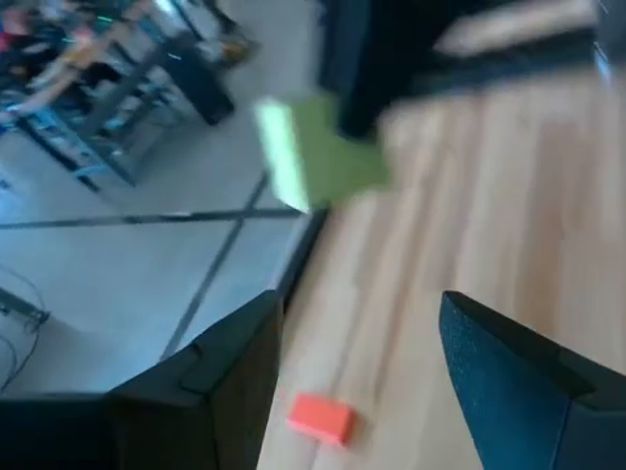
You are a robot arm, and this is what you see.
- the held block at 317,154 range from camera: 12.8 centimeters
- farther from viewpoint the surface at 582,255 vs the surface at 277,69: the surface at 277,69
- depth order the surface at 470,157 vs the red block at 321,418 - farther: the surface at 470,157
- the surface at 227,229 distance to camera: 241.5 centimeters
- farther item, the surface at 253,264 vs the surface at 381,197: the surface at 253,264
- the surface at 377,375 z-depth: 38.8 centimeters
